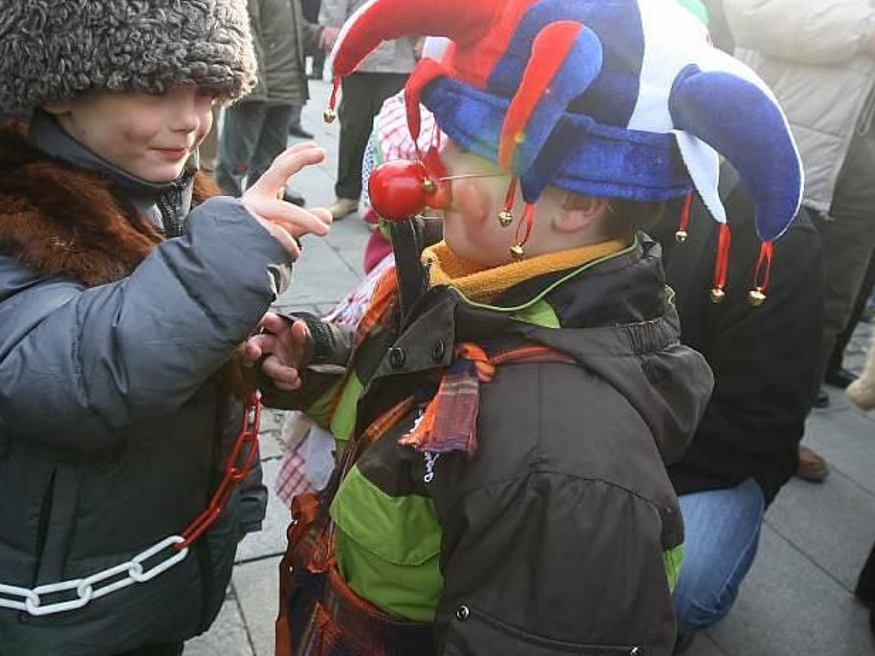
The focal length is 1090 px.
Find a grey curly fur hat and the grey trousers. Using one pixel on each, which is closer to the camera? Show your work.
Grey curly fur hat: at (114, 6), depth ~ 93.8 cm
Grey trousers: at (250, 144), depth ~ 309.1 cm
Compare the depths: 93.8 < 309.1
Closer to the camera: grey curly fur hat
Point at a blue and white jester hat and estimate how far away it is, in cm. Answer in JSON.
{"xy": [591, 85], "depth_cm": 86.7}
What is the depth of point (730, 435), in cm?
139.9
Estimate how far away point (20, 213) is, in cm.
94.0
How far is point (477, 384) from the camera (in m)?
0.889
